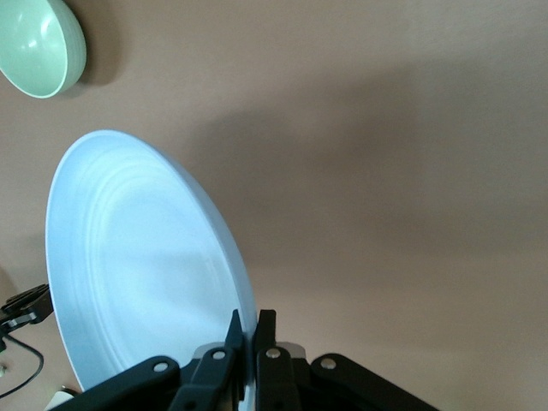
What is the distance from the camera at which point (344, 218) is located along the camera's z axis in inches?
15.83

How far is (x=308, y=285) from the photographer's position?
1.520 feet

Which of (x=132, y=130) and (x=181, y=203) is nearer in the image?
(x=181, y=203)

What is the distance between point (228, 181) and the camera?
44.1cm

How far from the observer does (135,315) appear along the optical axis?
9.27 inches

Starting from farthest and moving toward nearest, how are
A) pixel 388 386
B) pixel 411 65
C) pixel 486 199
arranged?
pixel 486 199, pixel 411 65, pixel 388 386

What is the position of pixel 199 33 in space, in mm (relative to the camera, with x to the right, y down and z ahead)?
(-87, -196, 373)

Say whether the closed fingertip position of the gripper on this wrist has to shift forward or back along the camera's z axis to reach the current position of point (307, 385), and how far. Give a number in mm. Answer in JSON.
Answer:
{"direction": "back", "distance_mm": 57}

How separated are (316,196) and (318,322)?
0.652ft

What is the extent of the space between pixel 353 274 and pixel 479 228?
0.509ft

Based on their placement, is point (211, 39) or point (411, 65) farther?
point (211, 39)

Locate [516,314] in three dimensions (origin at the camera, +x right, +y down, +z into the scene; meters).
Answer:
(0.274, 0.123, 0.374)

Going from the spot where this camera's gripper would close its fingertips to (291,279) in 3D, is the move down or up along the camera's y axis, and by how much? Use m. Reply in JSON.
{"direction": "down", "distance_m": 0.043}

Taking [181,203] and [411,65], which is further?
[411,65]

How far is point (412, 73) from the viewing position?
31.5cm

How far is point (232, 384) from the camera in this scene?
0.359 feet

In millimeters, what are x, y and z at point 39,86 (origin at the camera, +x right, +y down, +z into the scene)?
(-313, -159, 434)

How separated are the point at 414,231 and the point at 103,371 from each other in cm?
32.8

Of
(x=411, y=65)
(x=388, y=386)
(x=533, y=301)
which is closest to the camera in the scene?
(x=388, y=386)

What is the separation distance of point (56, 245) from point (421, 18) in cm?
35.4

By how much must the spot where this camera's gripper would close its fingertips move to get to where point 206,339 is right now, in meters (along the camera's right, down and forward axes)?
(-0.032, 0.023, 0.042)

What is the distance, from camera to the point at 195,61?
15.29 inches

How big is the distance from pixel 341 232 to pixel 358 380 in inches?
12.48

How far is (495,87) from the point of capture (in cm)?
29.7

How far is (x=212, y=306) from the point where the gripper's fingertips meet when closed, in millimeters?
45

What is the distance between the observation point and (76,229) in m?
0.231

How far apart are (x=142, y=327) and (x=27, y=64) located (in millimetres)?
422
